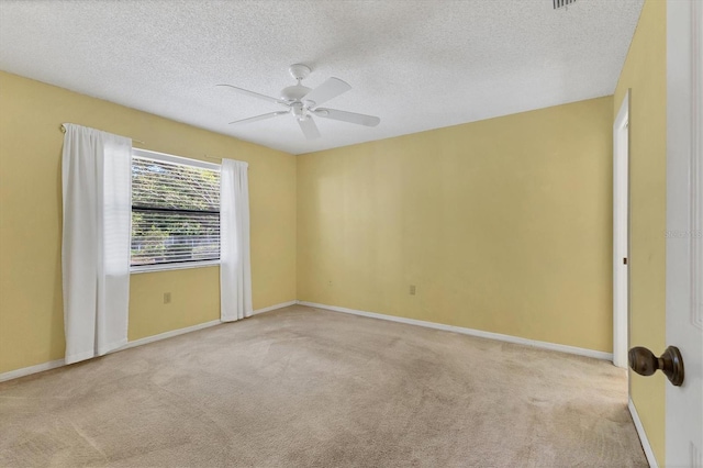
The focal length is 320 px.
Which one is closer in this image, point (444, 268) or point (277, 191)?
point (444, 268)

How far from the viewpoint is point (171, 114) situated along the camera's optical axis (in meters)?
3.61

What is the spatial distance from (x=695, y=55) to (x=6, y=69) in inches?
164

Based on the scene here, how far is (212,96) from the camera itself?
3.07 metres

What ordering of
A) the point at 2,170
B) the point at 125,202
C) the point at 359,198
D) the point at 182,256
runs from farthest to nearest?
the point at 359,198, the point at 182,256, the point at 125,202, the point at 2,170

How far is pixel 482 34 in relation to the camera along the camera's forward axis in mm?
2131

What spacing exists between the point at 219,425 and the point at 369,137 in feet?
12.3

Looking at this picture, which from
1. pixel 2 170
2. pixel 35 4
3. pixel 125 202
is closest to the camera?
pixel 35 4

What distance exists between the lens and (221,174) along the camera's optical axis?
4344mm

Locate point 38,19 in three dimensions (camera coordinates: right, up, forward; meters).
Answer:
(-1.96, 1.35, 1.98)

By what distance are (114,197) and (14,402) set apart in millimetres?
1896

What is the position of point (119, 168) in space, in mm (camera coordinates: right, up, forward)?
(-2454, 690, 3340)

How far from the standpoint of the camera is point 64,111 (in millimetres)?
2992

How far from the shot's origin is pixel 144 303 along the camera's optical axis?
3.58 meters

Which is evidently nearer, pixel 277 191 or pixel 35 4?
pixel 35 4

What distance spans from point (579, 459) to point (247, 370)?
2.46 meters

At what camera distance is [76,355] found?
296 centimetres

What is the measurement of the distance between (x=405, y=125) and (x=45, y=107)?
3.65m

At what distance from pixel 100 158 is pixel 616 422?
4.82 metres

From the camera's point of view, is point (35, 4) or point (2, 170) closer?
point (35, 4)

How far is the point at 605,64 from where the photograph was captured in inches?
98.1

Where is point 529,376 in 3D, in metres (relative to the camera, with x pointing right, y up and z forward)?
(1.53, -1.22, 2.71)

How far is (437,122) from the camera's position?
386cm
